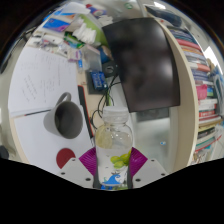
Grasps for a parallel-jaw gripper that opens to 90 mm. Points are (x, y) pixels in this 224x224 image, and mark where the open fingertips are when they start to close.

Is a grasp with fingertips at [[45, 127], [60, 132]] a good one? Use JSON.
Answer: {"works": false, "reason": "finger_hits_object"}

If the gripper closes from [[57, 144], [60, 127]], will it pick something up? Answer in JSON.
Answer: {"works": true}

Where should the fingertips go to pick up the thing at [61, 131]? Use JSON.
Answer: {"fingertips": [[47, 136], [58, 123]]}

